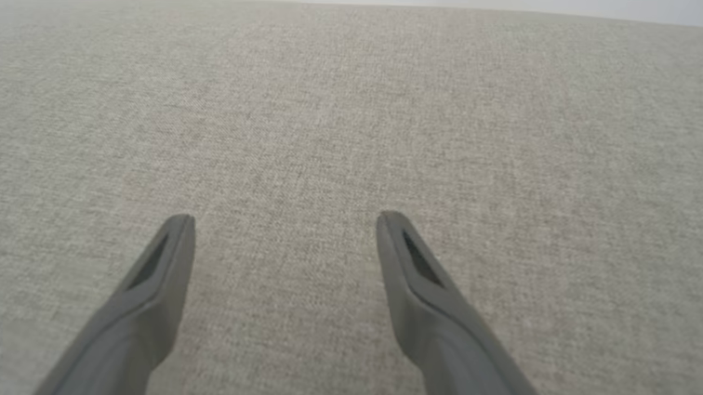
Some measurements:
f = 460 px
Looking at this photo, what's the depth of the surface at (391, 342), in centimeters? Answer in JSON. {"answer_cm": 9.6}
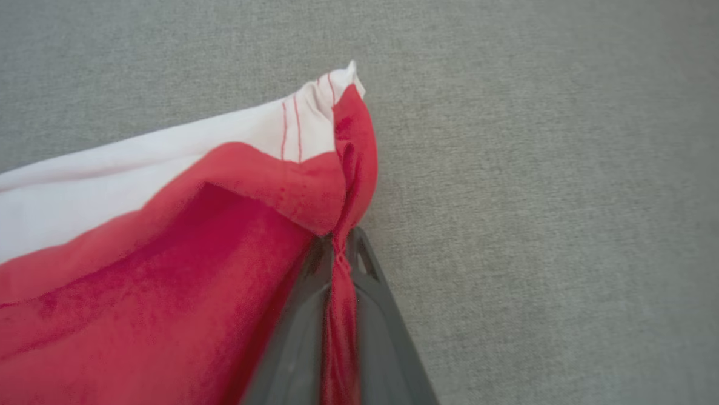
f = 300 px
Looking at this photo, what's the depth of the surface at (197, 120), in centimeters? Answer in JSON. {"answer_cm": 13.9}
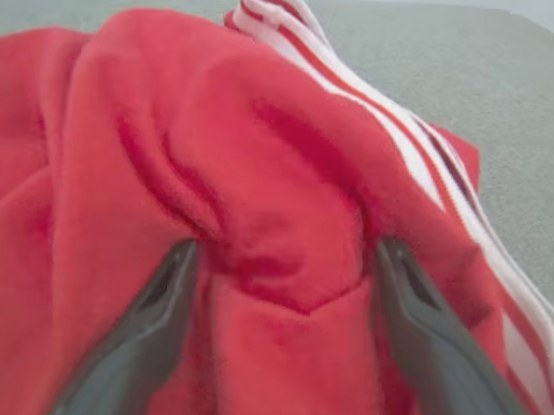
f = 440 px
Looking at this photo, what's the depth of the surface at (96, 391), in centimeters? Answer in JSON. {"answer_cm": 6.6}
